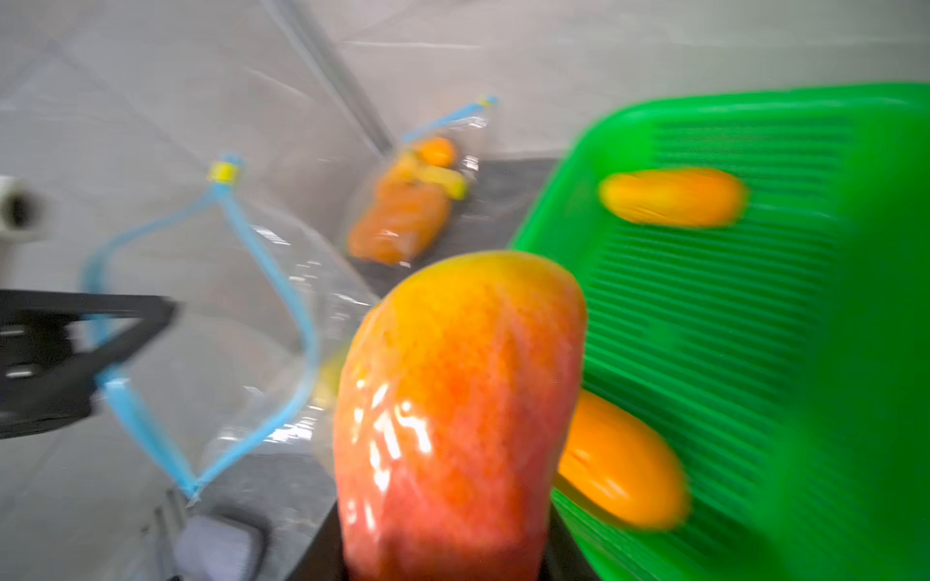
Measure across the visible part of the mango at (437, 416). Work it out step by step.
Physical size ≈ 4.7 cm
Edge pixels: (336, 406), (568, 429)
Apparent size = √((568 - 336)² + (429 - 406)²) = 233 px
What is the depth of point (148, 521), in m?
0.531
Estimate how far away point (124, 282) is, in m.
0.475
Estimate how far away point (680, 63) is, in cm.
34.6
